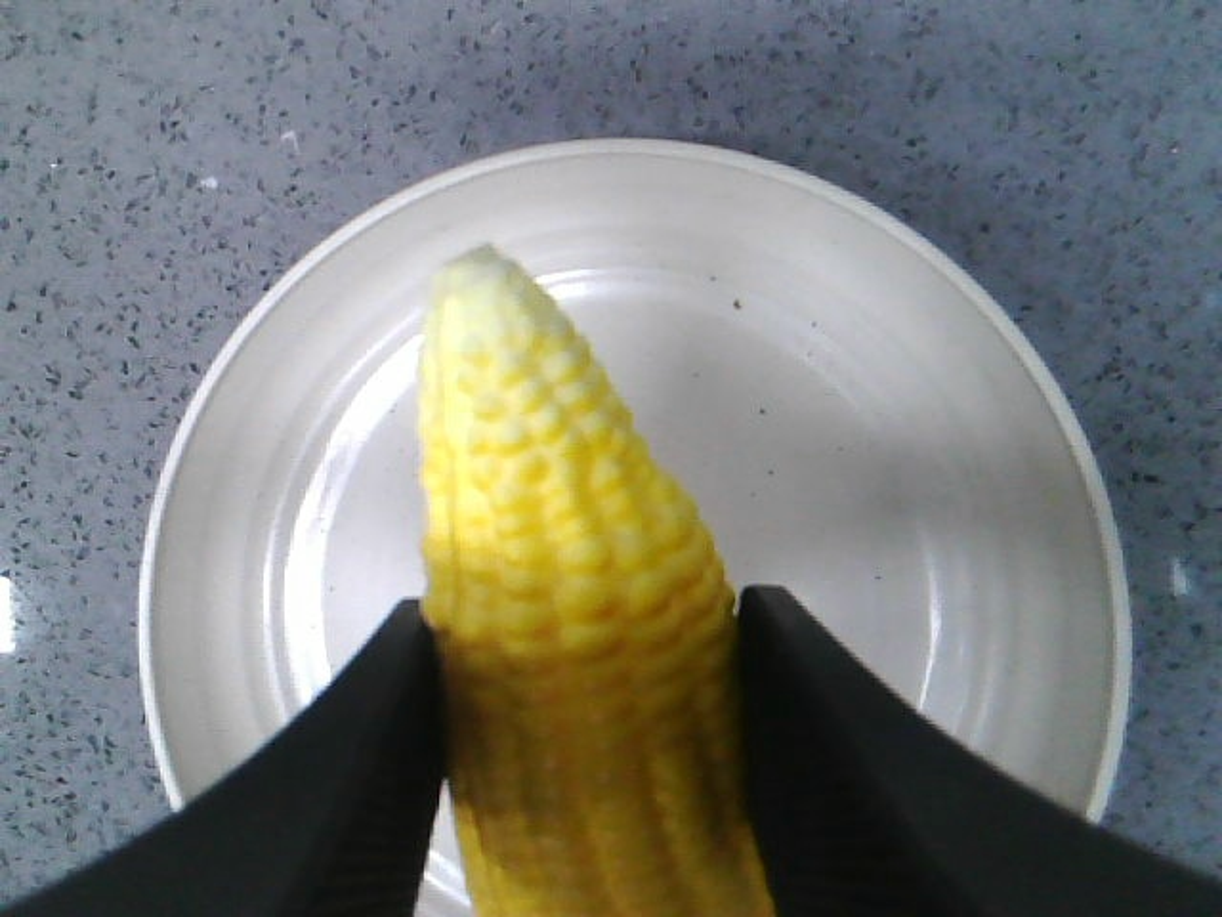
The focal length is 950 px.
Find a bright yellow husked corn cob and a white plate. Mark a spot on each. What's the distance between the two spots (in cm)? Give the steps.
Bright yellow husked corn cob: at (579, 602), depth ≈ 11.0 cm
White plate: at (881, 449), depth ≈ 20.3 cm
Gap in the image plane ≈ 6.5 cm
Depth gap = 20.3 - 11.0 = 9.3 cm
Total distance = √(gap in the image plane² + depth gap²) = √(6.5² + 9.3²) = 11.3 cm
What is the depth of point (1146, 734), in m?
0.208
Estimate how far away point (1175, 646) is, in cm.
20.7
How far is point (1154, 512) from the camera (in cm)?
20.7
